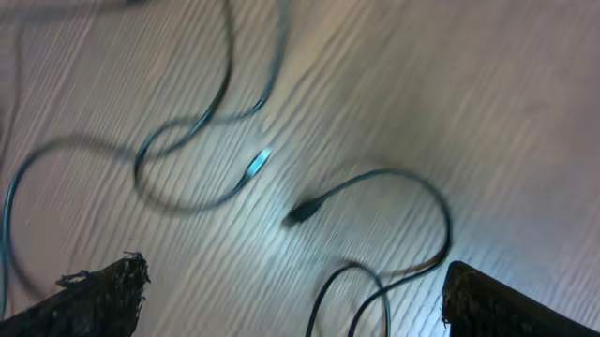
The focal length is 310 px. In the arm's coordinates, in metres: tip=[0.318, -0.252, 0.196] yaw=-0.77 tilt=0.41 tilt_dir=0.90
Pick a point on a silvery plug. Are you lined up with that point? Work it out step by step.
Silvery plug: at (258, 162)
Where the gripper would land: (307, 198)
Error right in the picture ≈ -0.048 m
Error up in the picture ≈ 0.035 m
Picture right, in the arm's axes = (cos(yaw), sin(yaw)) = (cos(-0.77), sin(-0.77)) = (0.718, -0.696)
Picture up, in the arm's axes = (-sin(yaw), cos(yaw)) = (0.696, 0.718)
Move = error right × picture right + error up × picture up = -0.048 × (0.718, -0.696) + 0.035 × (0.696, 0.718) = (-0.010, 0.059) m
Target = tip + move = (0.318, -0.252) + (-0.010, 0.059) = (0.308, -0.193) m
Length of the move = √((-0.010)² + 0.059²) = 0.060 m
Lined up (within 0.02 m)? 0.060 ≥ 0.02, so no
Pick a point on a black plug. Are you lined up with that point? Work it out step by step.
Black plug: at (300, 215)
Where the gripper would land: (307, 198)
Error right in the picture ≈ -0.007 m
Error up in the picture ≈ -0.016 m
Picture right, in the arm's axes = (cos(yaw), sin(yaw)) = (cos(-0.77), sin(-0.77)) = (0.718, -0.696)
Picture up, in the arm's axes = (-sin(yaw), cos(yaw)) = (0.696, 0.718)
Move = error right × picture right + error up × picture up = -0.007 × (0.718, -0.696) + (-0.016) × (0.696, 0.718) = (-0.016, -0.007) m
Target = tip + move = (0.318, -0.252) + (-0.016, -0.007) = (0.302, -0.259) m
Length of the move = √((-0.016)² + (-0.007)²) = 0.017 m
Lined up (within 0.02 m)? 0.017 < 0.02, so yes
